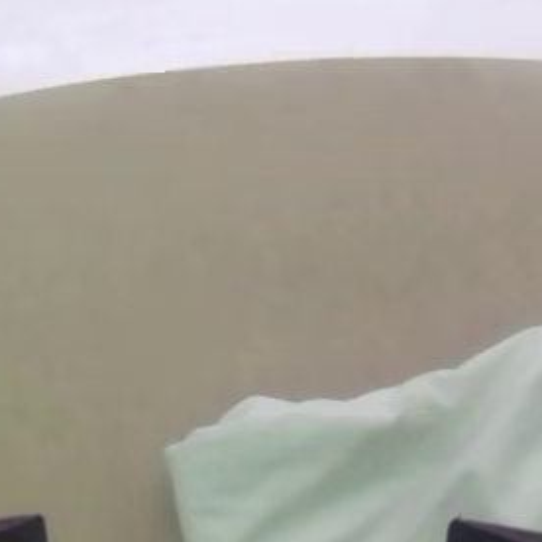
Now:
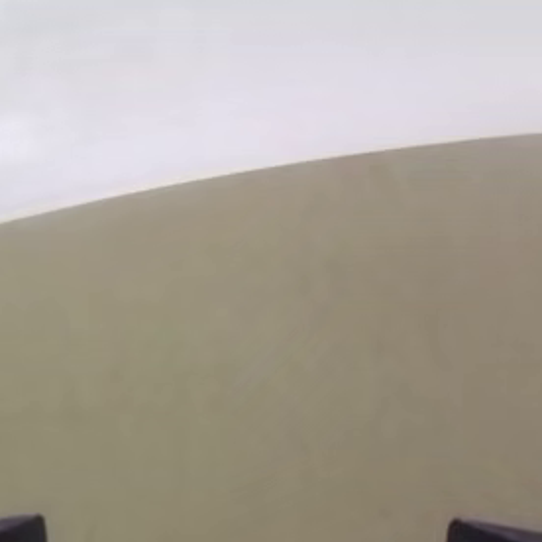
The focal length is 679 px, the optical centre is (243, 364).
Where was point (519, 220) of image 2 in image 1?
out of view
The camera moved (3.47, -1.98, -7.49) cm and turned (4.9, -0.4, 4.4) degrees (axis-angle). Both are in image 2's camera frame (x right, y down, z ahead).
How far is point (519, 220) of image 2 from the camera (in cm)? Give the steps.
Same point in image 1: out of view, so can't triangulate
Estimated depth: about 49.2 cm
